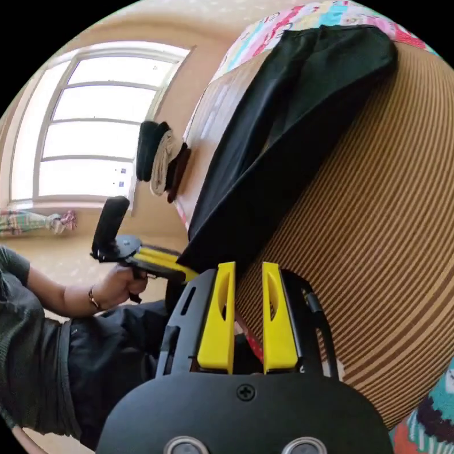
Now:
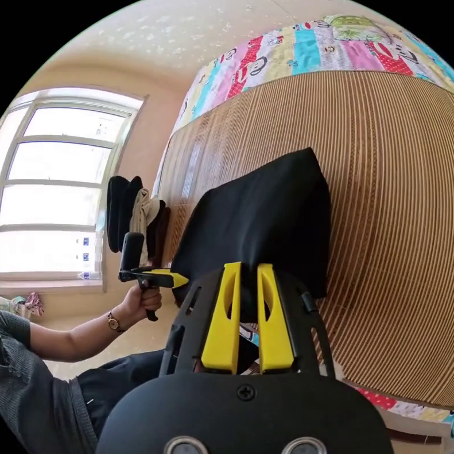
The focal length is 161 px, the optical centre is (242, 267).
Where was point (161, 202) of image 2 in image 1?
[184, 144]
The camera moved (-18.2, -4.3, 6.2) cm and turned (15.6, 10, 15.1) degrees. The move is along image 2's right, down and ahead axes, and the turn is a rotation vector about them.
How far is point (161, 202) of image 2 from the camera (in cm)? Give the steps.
In image 1: (184, 144)
Lens distortion: too large to triangulate
Depth: about 70.0 cm
